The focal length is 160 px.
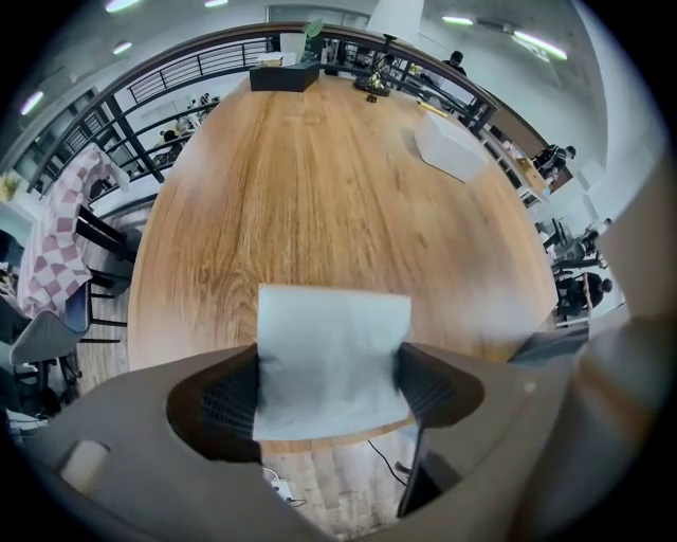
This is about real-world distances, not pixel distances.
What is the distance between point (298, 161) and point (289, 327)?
0.698 ft

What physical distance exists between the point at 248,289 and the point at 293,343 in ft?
0.273

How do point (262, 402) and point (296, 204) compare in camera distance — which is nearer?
point (262, 402)

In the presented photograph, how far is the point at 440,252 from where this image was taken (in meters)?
0.185

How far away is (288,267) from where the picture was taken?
0.482 feet

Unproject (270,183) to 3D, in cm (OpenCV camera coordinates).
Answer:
(-7.8, -10.4, 17.3)

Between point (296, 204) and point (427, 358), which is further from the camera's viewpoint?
point (296, 204)

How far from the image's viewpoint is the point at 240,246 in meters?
0.145

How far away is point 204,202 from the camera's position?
0.152 m

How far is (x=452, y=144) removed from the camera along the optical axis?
19.9cm

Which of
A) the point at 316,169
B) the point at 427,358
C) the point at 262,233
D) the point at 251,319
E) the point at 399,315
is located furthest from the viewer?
the point at 316,169

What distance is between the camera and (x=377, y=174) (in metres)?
0.209

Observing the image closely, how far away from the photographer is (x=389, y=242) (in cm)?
17.4

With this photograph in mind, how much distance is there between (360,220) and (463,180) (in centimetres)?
28.8

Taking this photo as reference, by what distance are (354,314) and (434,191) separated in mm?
259

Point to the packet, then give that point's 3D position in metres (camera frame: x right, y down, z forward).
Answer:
(330, 344), at (-0.002, 0.040, 0.079)

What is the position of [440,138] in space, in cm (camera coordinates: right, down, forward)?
(18.3, -22.6, 19.9)

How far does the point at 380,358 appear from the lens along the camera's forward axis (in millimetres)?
81
